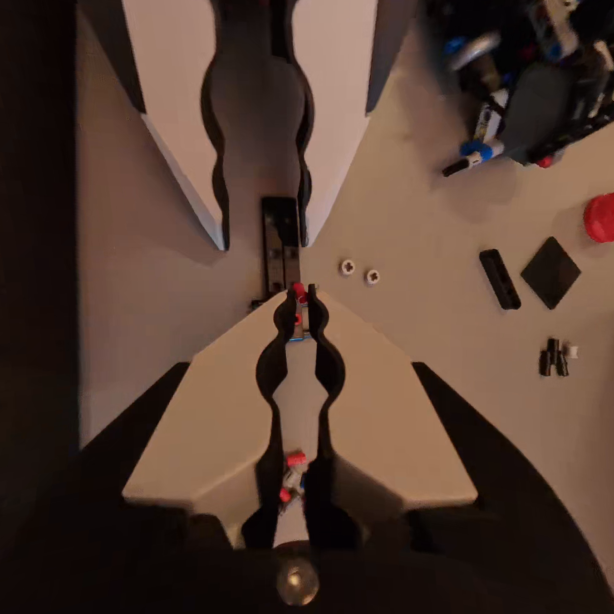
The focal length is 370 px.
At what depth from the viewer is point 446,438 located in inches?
2.89

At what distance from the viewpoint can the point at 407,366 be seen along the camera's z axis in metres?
0.093

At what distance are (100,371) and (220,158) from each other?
108 millimetres

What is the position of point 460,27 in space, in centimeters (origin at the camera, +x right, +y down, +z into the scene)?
(7.4, -13.4, 18.8)

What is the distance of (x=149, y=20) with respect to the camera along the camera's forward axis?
0.109m

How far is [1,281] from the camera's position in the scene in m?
0.139

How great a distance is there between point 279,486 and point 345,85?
0.578 feet

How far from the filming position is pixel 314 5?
111mm

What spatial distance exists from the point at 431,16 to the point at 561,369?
21.3 centimetres

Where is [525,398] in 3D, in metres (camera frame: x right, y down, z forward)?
(0.138, 0.059, 0.230)

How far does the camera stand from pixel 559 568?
0.174 ft

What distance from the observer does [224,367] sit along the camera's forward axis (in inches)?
3.61

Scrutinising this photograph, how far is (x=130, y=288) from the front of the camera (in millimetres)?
169

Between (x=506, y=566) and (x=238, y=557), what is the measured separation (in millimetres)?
40

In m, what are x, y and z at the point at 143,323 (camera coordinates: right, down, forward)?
(-0.077, 0.009, 0.170)

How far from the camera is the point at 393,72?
0.205 meters
